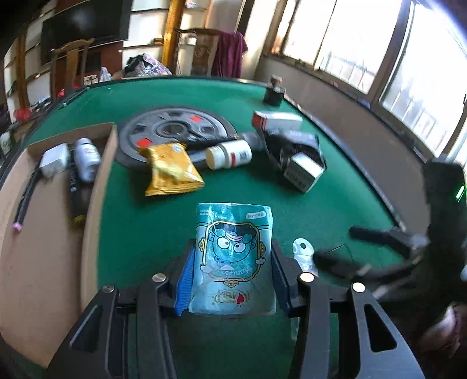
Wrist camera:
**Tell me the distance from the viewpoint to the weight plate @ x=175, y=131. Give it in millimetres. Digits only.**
286

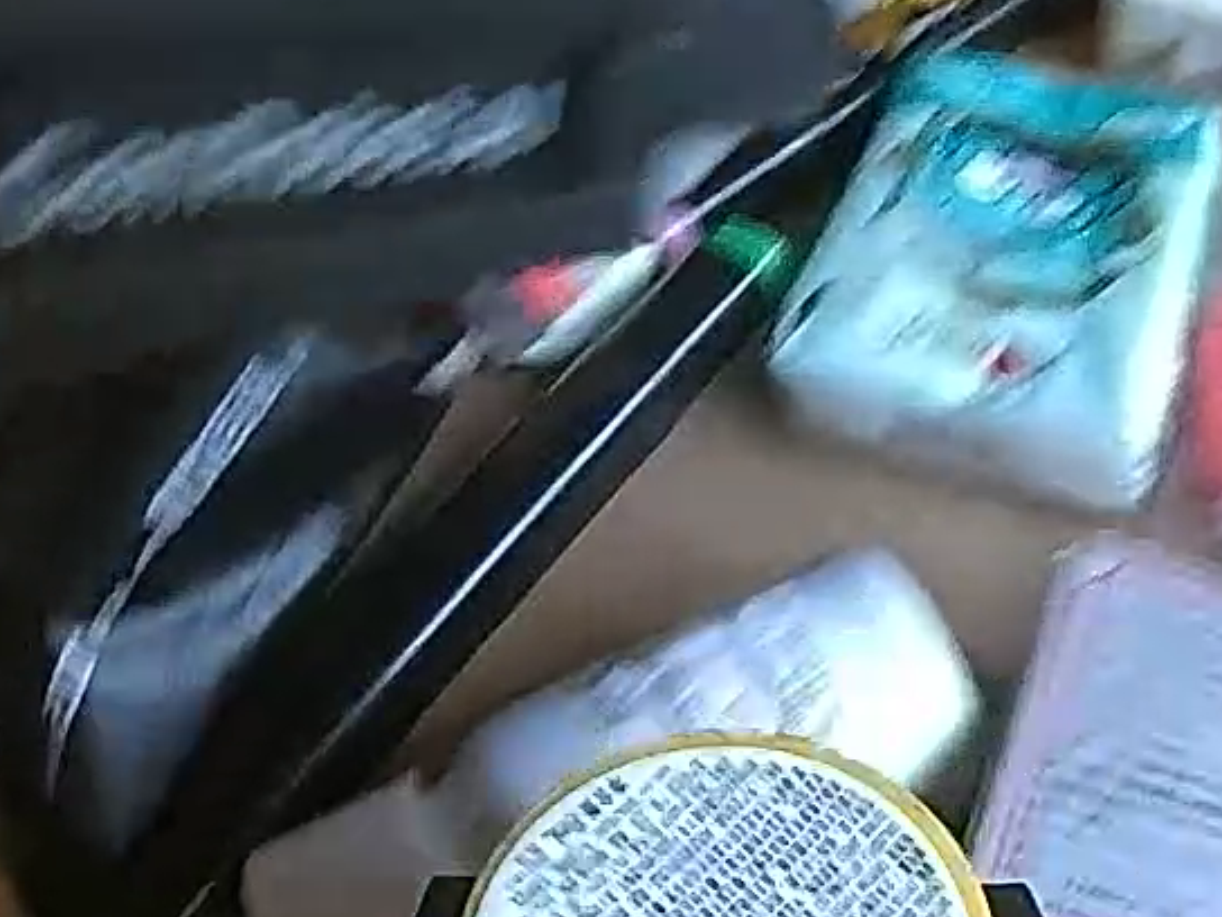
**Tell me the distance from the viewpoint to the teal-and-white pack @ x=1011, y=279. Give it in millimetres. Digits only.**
183

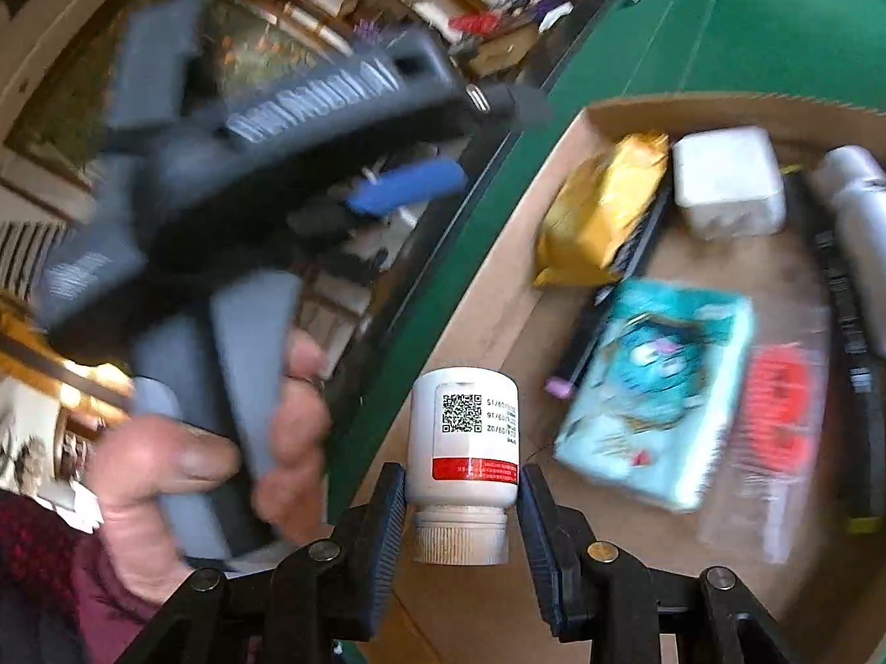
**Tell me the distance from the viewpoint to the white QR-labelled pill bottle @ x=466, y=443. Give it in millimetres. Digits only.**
107

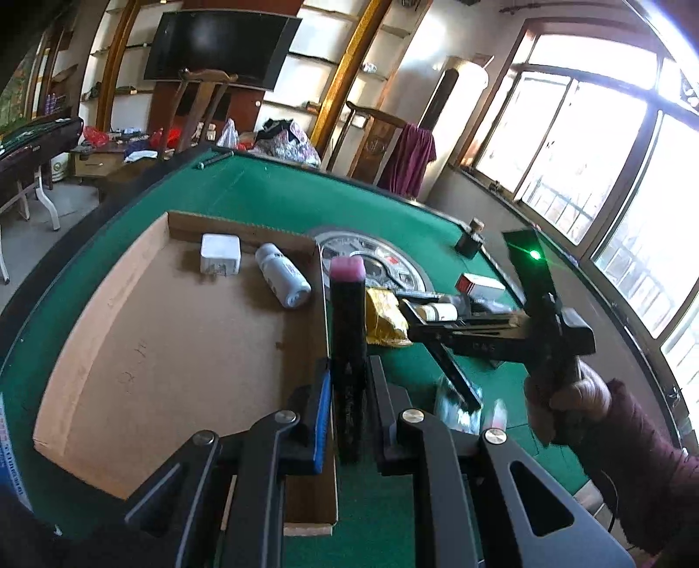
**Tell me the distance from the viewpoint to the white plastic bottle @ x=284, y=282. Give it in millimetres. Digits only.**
265

